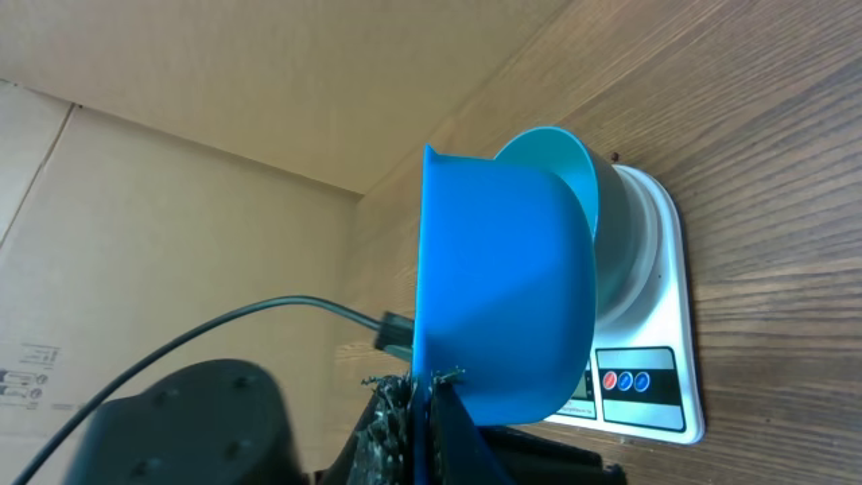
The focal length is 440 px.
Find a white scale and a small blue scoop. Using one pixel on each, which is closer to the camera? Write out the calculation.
White scale: pixel (636, 398), depth ~ 31.6 cm
Small blue scoop: pixel (507, 256), depth ~ 10.3 cm
Compare the depths: 10.3 < 31.6
Closer: small blue scoop
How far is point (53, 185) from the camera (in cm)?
80.2
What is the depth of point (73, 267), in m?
0.79
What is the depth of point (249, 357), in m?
0.91
